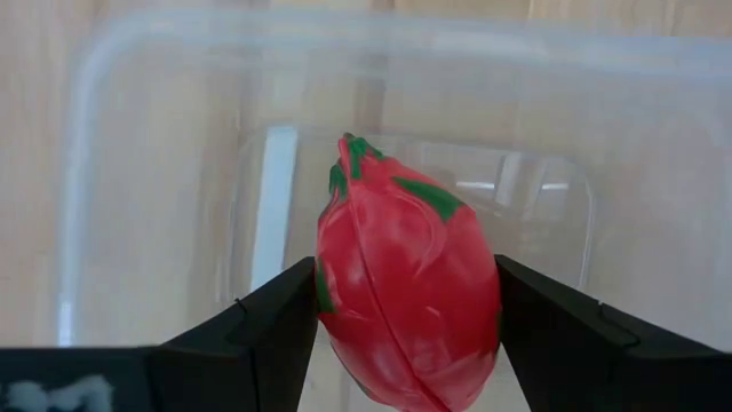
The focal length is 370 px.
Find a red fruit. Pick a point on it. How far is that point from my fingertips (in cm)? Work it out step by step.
Where the fingertips would meet: at (403, 271), depth: about 10.9 cm
Red fruit: at (407, 275), depth: about 7.7 cm
Forward = object depth - fingertip depth = 7.7 - 10.9 = -3.2 cm
Right of the fingertips: about -0.2 cm
Down from the fingertips: about -0.5 cm
Distance = sqrt(forward^2 + right^2 + down^2) = sqrt((-3.2)^2 + (-0.2)^2 + (-0.5)^2) = 3.2 cm
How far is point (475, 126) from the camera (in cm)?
13.2
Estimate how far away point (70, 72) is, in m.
0.149
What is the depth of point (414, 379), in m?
0.081
